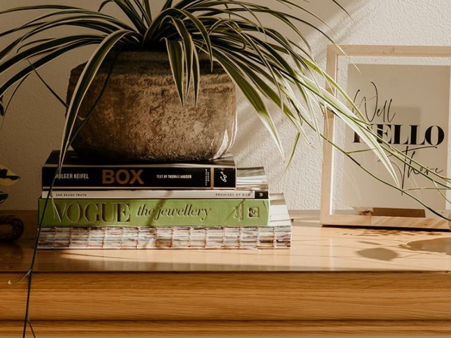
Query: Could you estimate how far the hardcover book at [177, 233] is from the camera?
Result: Around 47.6in.
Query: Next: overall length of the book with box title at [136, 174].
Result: Around 8.4in.
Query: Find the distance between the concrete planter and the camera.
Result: Around 47.2in.
